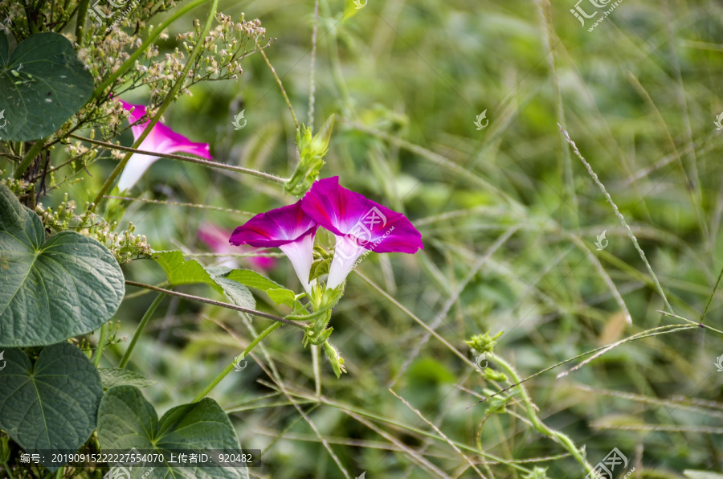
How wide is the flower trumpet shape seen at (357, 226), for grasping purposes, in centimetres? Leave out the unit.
5.9
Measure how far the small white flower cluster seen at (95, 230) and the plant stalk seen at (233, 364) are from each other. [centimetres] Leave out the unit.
10.0
